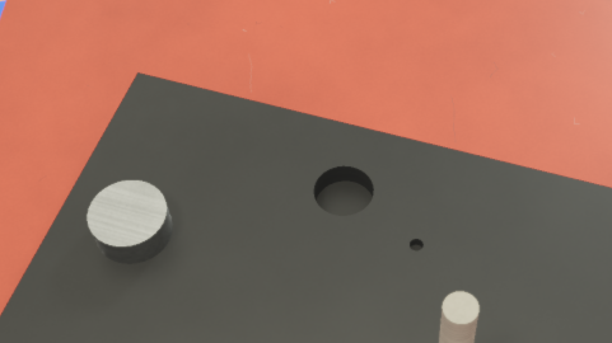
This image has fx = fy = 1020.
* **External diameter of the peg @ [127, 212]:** 23 mm
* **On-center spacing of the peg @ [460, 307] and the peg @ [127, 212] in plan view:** 103 mm
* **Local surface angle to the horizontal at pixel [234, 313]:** 0 deg
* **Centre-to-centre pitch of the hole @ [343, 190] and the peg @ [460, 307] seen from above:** 68 mm
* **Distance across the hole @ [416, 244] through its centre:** 4 mm
